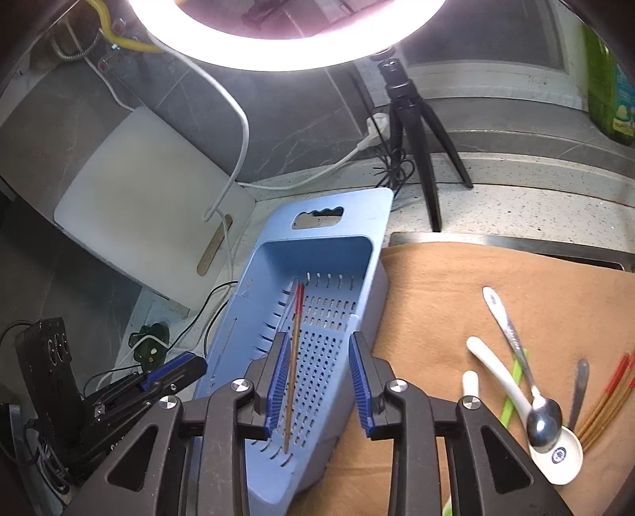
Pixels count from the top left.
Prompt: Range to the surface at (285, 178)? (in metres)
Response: 0.440 metres

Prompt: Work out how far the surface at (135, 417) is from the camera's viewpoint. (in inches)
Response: 4.1 inches

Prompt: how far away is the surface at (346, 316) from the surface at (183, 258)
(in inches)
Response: 12.9 inches

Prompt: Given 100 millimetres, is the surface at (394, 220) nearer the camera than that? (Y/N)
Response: N

